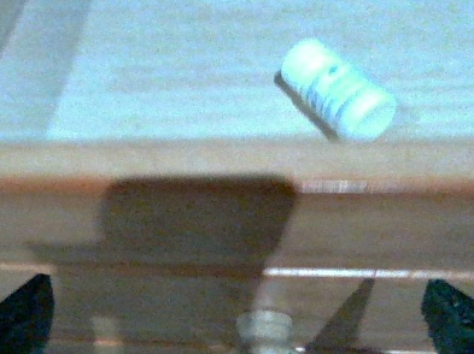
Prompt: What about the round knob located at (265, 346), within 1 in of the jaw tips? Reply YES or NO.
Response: NO

